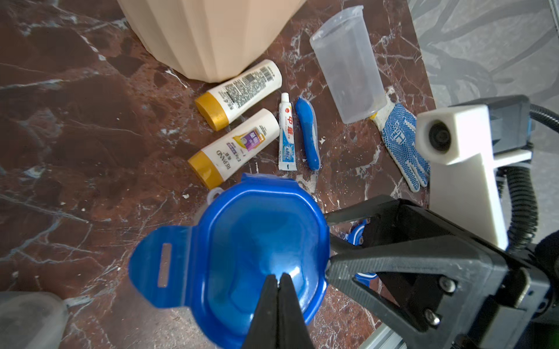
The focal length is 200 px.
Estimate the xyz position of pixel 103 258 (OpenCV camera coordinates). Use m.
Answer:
(-0.166, 0.076, 0.187)

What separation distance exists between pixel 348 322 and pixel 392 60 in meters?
0.509

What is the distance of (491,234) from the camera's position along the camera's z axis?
0.393ft

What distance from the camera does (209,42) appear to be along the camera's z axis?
165mm

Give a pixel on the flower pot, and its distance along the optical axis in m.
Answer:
[211,37], 0.158 m

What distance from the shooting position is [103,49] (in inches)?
8.12

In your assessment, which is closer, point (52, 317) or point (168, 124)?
point (52, 317)

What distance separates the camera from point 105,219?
19.1 cm

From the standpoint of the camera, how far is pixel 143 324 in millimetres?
194

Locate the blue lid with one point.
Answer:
(259, 242)

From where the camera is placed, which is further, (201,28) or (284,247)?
(201,28)

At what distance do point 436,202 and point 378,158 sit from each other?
0.256 meters

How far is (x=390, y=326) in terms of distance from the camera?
0.116m

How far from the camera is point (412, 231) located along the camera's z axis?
15.1cm

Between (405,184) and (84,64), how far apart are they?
530 mm

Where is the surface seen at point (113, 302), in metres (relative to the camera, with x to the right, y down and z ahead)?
(-0.156, 0.115, 0.186)

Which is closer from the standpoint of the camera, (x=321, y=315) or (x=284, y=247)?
(x=284, y=247)

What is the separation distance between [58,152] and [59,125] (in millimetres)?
24

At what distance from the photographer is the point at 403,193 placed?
0.408 meters
